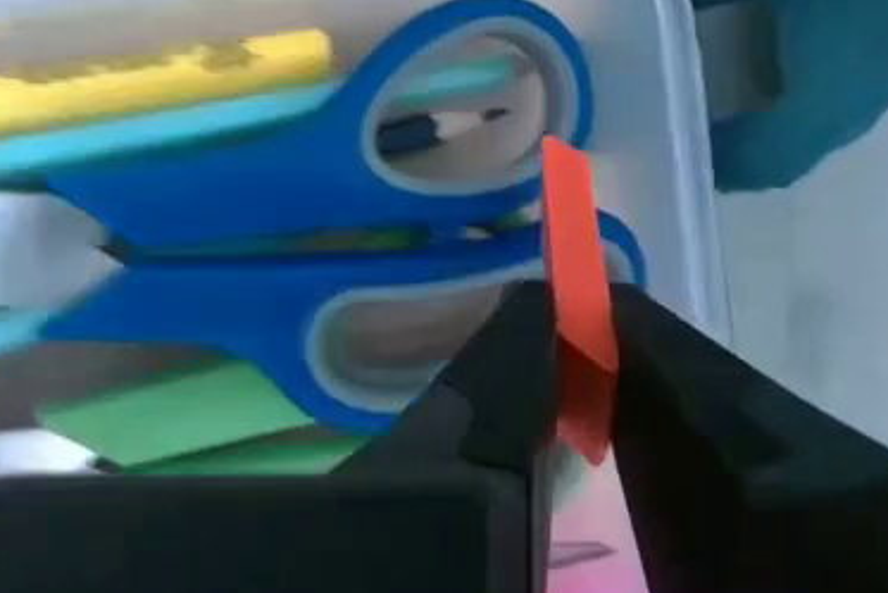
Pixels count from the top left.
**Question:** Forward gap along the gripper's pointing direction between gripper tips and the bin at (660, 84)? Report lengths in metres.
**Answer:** approximately 0.042 metres

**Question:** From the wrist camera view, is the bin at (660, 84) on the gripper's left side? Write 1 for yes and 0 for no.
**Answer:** 0

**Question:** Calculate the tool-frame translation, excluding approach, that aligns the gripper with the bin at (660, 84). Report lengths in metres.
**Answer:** right by 0.017 metres, up by 0.025 metres

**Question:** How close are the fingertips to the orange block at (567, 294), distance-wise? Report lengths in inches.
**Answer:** approximately 0.5 inches

